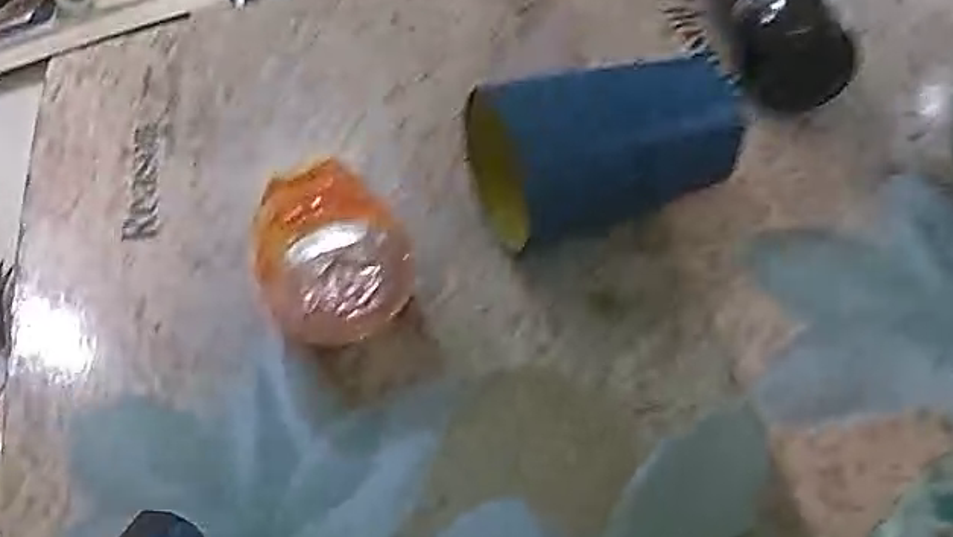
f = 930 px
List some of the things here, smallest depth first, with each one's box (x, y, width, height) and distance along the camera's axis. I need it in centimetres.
- orange plastic bottle: [252, 160, 163, 188]; 36.1 cm
- blue cup: [465, 55, 280, 199]; 37.8 cm

